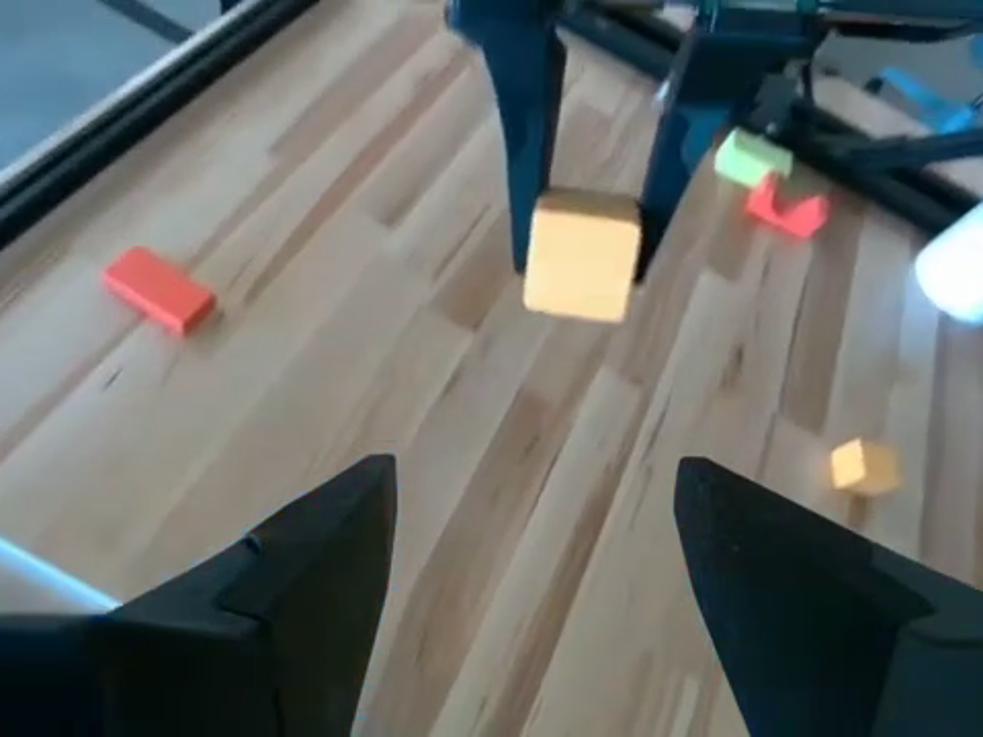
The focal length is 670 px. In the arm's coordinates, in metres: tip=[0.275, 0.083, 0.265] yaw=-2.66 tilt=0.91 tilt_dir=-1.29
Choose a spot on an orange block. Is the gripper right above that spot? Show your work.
Orange block: at (144, 277)
Spot straight below the gripper: (376, 677)
Offset right in the picture ≈ -0.162 m
Offset up in the picture ≈ 0.218 m
Picture right, in the arm's axes = (cos(yaw), sin(yaw)) = (cos(-2.66), sin(-2.66)) = (-0.886, -0.463)
Picture up, in the arm's axes = (-sin(yaw), cos(yaw)) = (0.463, -0.886)
Move = offset right · picture right + offset up · picture up = -0.162 · (-0.886, -0.463) + 0.218 · (0.463, -0.886) = (0.244, -0.118) m
New position = tip + move = (0.275, 0.083) + (0.244, -0.118) = (0.519, -0.035) m
Length of the move = √(0.244² + (-0.118)²) = 0.271 m
Lined up (within 0.02 m)? 0.271 ≥ 0.02, so no
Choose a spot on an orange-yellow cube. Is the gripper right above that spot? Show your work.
Orange-yellow cube: at (863, 461)
Spot straight below the gripper: (376, 677)
Offset right in the picture ≈ 0.330 m
Offset up in the picture ≈ 0.145 m
Picture right, in the arm's axes = (cos(yaw), sin(yaw)) = (cos(-2.66), sin(-2.66)) = (-0.886, -0.463)
Picture up, in the arm's axes = (-sin(yaw), cos(yaw)) = (0.463, -0.886)
Move = offset right · picture right + offset up · picture up = 0.330 · (-0.886, -0.463) + 0.145 · (0.463, -0.886) = (-0.225, -0.281) m
New position = tip + move = (0.275, 0.083) + (-0.225, -0.281) = (0.050, -0.198) m
Length of the move = √((-0.225)² + (-0.281)²) = 0.360 m
Lined up (within 0.02 m)? 0.360 ≥ 0.02, so no
